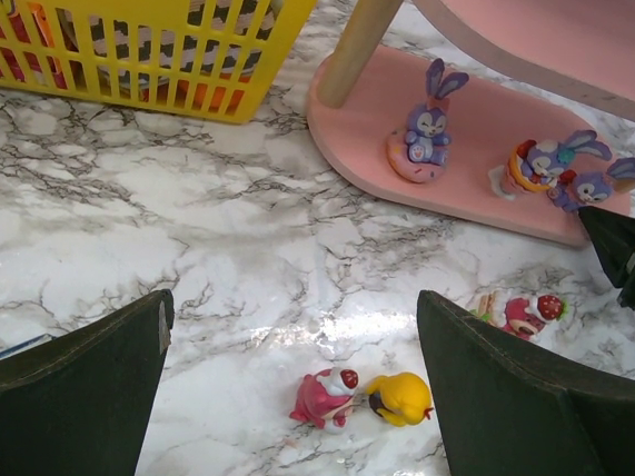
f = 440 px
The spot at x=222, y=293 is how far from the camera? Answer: 34.6 centimeters.
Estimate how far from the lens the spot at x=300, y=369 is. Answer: 34.2 centimeters.
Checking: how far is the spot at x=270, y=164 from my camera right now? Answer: 40.4 centimeters.
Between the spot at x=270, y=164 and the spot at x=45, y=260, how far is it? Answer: 19.9 centimeters.
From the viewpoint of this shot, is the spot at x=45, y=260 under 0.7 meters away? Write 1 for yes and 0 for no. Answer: 1
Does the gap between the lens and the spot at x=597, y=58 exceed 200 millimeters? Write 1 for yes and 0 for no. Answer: 1
